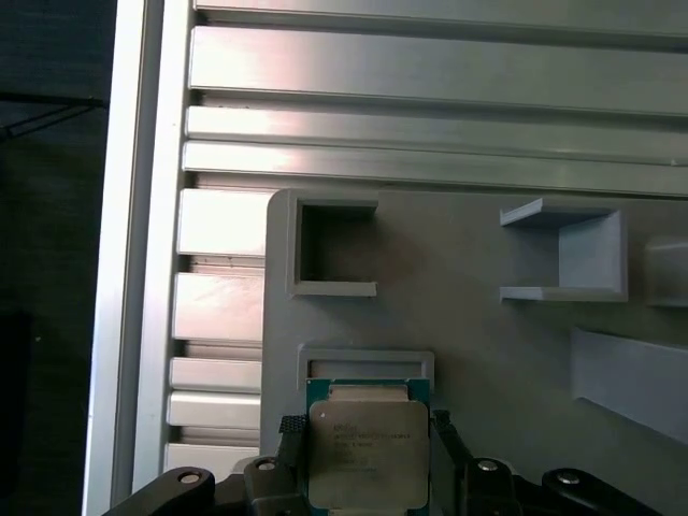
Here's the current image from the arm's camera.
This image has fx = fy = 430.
- How far from the camera would you say point (203, 358) is (centimetres)? No need to be exact. Tell me briefly.
- I'd estimate 20 cm.
- Check if point (342, 313) is closer to camera than the cpu at (369, 458).
- No
- How far away from the viewer does point (663, 485) sit (centimetres)? No need to be exact. Tell me briefly.
- Estimated at 19 cm.
- Please tell me the depth of point (313, 67) as seen from the camera. I need it in centimetres. No need to be exact. Tell me briefly.
- Roughly 21 cm from the viewpoint.
- What's the z-distance of point (284, 272) from the camera (centimetres)? No need to be exact. Tell me briefly.
- Roughly 19 cm from the viewpoint.
- Given point (656, 178) and point (625, 356), return the one closer to the camera. Tell me briefly.
- That's point (625, 356).
